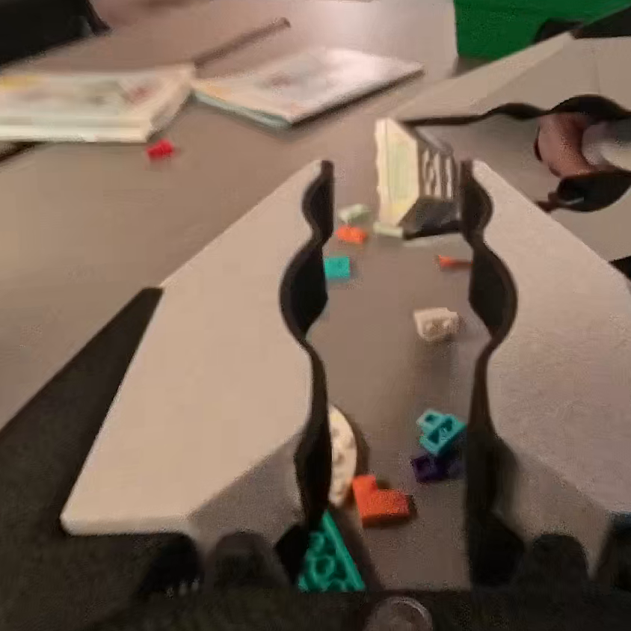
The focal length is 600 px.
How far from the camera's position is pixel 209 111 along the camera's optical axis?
0.486m

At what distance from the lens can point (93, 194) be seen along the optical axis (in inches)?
15.35

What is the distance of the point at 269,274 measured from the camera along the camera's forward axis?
99 millimetres

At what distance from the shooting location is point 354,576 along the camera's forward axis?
0.619 feet

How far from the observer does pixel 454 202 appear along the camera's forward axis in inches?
7.30

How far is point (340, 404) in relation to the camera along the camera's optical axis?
24.4 cm

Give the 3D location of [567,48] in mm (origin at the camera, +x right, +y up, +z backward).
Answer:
(81, 86, -171)

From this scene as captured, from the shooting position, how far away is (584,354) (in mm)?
80

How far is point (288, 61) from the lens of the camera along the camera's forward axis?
0.561m

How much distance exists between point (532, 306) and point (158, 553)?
58 mm

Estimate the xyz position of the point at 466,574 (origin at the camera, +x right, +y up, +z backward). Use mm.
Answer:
(47, -75, -189)
